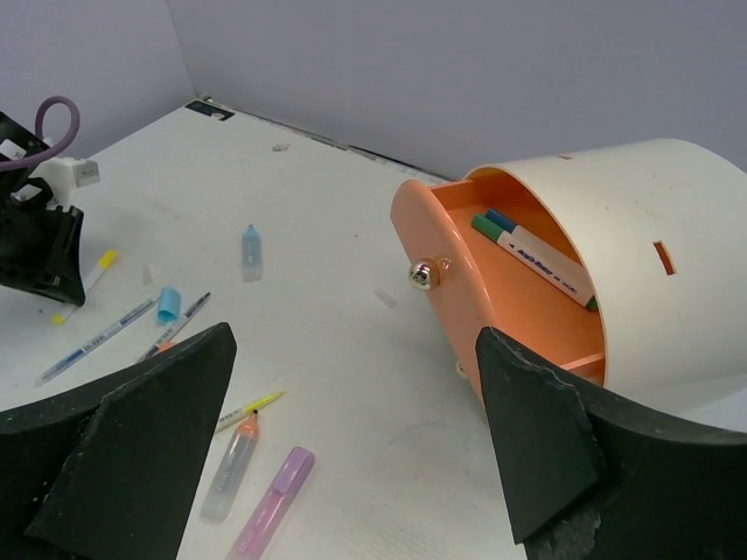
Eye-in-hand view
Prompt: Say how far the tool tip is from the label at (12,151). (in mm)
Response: 430 mm.

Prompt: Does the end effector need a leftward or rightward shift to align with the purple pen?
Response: Left.

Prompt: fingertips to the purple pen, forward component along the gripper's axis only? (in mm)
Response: 23 mm.

